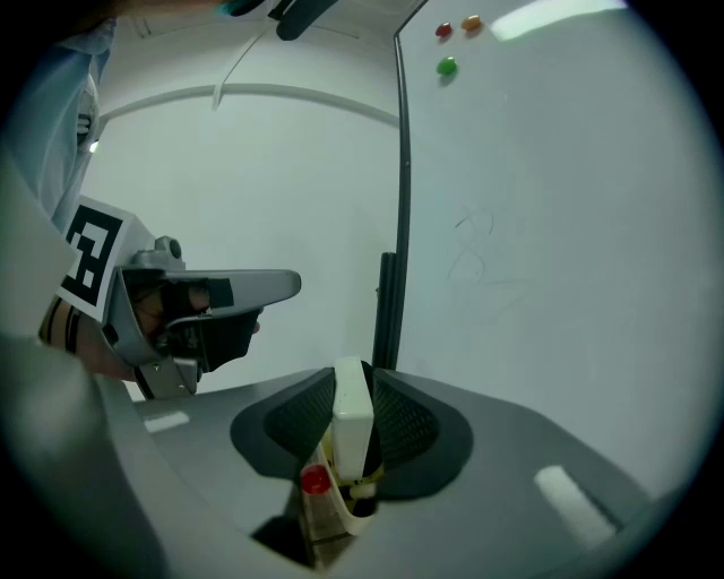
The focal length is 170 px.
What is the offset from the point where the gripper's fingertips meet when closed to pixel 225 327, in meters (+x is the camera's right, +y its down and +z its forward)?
(-0.112, -0.018, 0.017)

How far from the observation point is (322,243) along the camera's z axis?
0.76 metres

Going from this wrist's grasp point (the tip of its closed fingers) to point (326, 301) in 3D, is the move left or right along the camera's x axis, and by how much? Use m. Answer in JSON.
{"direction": "left", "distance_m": 0.159}

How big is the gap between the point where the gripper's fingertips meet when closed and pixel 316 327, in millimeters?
710

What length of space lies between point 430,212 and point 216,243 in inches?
32.65

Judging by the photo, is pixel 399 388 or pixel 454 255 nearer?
pixel 399 388

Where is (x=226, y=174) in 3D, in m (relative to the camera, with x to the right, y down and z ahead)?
(-0.615, -0.514, 0.570)

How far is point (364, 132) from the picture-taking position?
0.78 meters

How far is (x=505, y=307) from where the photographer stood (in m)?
0.10

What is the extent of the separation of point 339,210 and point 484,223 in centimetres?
76.4

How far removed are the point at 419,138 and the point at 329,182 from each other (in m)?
0.71

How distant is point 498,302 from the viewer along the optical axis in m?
0.10

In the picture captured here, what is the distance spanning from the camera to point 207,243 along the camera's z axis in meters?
0.58

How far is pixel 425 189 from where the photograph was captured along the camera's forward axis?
0.521 feet

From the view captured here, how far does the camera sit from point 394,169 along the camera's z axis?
0.86 meters

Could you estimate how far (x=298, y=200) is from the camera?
701 millimetres

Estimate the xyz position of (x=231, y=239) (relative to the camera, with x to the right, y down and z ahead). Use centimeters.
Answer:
(-56.2, -20.8, 61.5)

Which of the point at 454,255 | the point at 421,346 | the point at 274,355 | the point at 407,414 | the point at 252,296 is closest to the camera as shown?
the point at 407,414

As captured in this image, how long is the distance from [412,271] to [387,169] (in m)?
0.93

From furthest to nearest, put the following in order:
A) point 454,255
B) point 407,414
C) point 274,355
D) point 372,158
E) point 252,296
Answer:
point 372,158, point 274,355, point 454,255, point 252,296, point 407,414

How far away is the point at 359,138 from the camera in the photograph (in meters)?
0.77

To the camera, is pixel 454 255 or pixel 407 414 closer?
pixel 407 414

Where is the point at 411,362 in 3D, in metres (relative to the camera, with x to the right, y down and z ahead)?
(0.055, 0.084, 0.178)

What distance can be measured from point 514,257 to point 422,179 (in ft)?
0.41

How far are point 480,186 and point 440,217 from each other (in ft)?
0.15

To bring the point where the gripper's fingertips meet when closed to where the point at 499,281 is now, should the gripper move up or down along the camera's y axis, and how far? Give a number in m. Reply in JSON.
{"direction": "up", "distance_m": 0.058}

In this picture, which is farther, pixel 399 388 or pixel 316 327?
pixel 316 327
